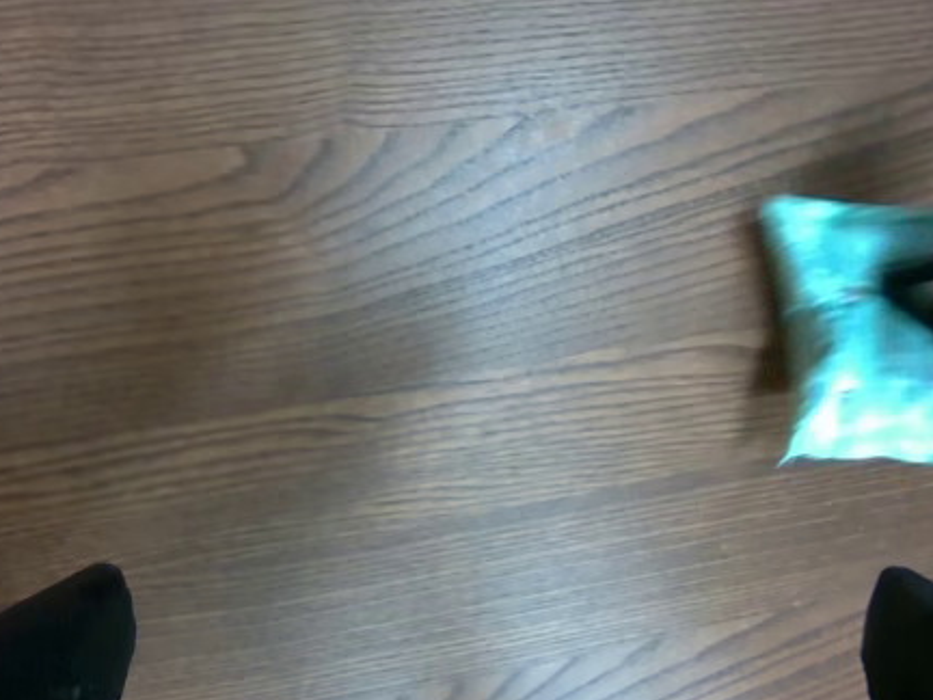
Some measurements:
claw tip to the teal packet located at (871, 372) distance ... 30.9cm.
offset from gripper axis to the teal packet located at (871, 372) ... Right: 18.7cm, down: 8.4cm.
